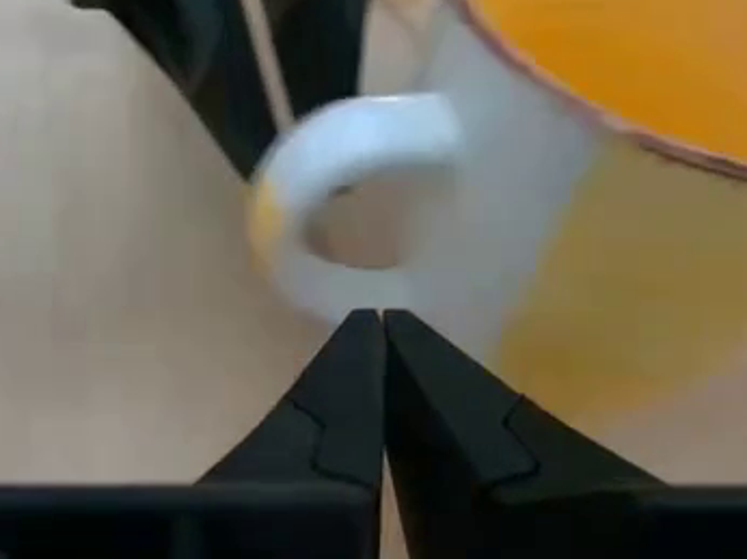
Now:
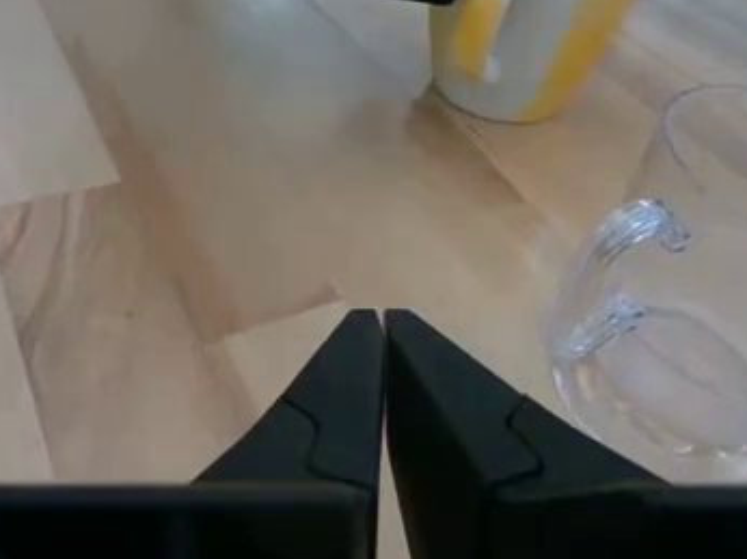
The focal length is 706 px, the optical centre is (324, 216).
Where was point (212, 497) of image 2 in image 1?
on the gripper
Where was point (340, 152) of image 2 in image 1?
hidden
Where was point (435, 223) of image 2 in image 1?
out of view
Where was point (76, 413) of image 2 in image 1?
out of view
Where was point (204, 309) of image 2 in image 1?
out of view
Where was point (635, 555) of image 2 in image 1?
on the gripper
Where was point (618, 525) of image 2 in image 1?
on the gripper
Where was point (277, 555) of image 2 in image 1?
on the gripper
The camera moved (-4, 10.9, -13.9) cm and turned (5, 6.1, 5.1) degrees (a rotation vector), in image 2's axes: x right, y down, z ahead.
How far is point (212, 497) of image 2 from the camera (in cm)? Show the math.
Match in image 1: it moves with the camera, so can't triangulate
Depth ~ 3.6 cm
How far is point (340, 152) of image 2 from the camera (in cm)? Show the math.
Match in image 1: hidden, so can't triangulate
Depth ~ 27.7 cm
